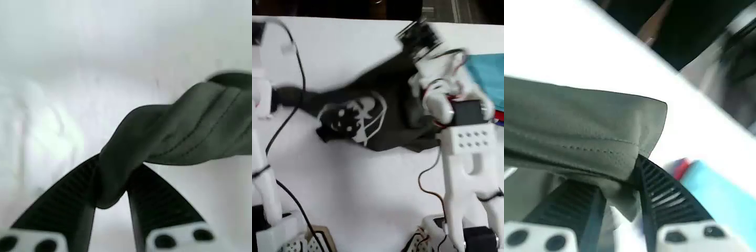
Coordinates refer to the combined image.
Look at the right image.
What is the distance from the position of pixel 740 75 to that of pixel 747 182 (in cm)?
140.8

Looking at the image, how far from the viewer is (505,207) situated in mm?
234

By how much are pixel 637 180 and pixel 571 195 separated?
35 mm

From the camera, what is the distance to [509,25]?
1.040 ft

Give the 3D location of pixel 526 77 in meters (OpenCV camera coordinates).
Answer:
(-0.132, -0.061, 0.304)

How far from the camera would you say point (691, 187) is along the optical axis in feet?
0.939

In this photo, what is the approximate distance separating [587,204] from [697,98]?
1.175ft

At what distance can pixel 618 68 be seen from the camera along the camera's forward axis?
1.205 feet

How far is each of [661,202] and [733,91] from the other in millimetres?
1613

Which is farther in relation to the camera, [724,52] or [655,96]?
[724,52]

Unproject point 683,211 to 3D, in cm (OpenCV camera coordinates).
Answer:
(2.0, 3.2, 8.9)

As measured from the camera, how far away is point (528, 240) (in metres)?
0.072

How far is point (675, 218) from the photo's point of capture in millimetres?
86

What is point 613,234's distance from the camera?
28.6 cm

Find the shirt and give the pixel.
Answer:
(568,131)

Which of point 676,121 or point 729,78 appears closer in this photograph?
point 676,121

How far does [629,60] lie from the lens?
38.1 centimetres

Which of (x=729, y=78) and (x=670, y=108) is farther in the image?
(x=729, y=78)
